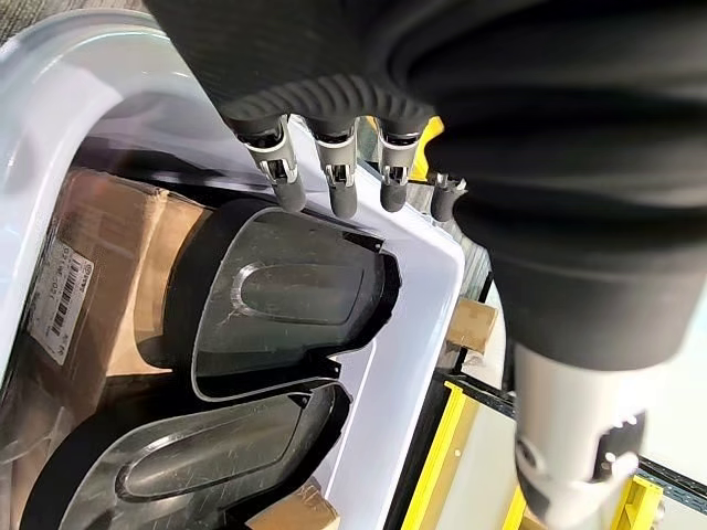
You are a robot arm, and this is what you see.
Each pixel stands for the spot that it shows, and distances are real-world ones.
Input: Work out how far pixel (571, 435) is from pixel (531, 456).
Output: approximately 0.5 inches
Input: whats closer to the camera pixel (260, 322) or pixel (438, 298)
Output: pixel (260, 322)
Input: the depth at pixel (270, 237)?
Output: approximately 10.7 inches
